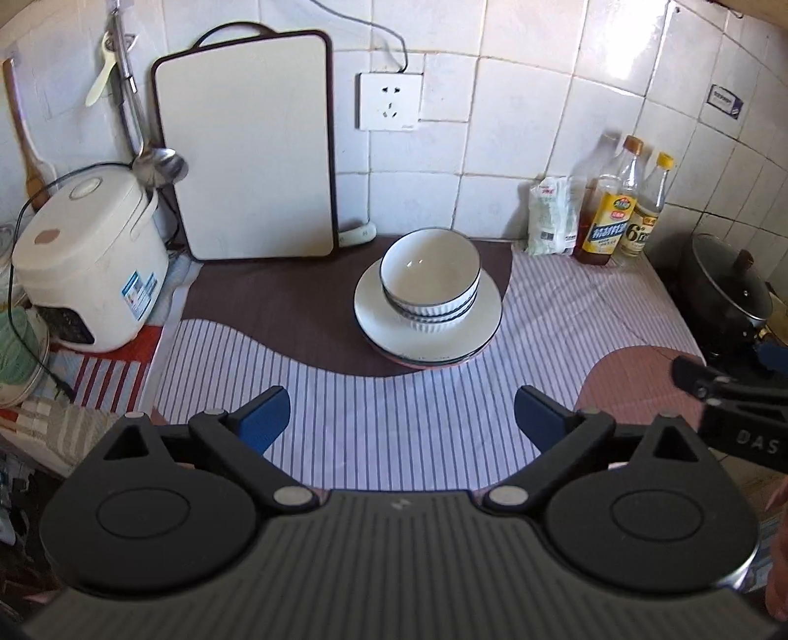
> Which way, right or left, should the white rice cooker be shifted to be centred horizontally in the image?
Right
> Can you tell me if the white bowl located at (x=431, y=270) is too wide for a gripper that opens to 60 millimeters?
Yes
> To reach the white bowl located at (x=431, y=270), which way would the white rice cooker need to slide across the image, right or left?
Right
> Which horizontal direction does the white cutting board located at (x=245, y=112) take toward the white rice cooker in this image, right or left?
Left
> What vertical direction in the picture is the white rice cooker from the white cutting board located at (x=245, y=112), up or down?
Down
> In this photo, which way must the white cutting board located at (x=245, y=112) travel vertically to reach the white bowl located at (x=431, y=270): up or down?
Down
